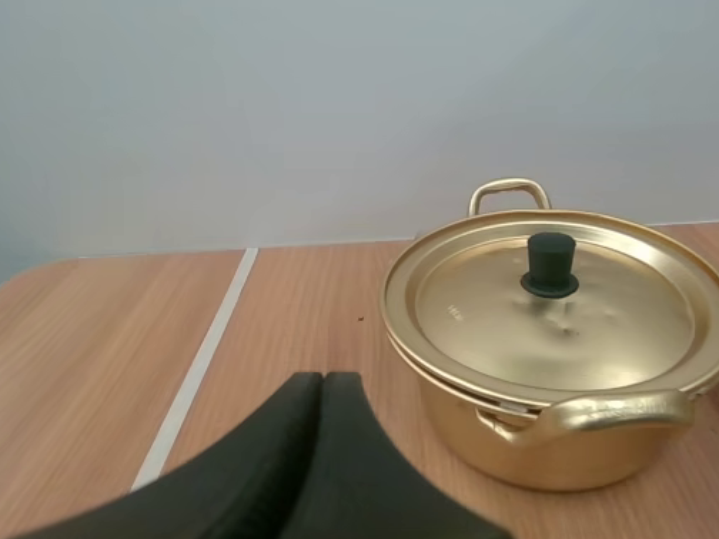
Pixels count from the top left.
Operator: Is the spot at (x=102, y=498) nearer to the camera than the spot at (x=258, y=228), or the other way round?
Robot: The spot at (x=102, y=498).
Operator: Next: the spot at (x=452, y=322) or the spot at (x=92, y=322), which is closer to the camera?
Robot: The spot at (x=452, y=322).
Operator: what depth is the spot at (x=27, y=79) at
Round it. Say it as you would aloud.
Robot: Forty-four centimetres.
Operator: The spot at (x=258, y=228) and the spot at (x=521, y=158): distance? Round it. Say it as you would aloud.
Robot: Twenty-three centimetres.
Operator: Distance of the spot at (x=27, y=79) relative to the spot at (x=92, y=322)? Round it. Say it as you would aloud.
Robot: Twenty centimetres.
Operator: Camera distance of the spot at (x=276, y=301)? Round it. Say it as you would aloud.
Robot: Forty-three centimetres.
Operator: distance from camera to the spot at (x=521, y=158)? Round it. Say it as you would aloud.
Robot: Forty-four centimetres.
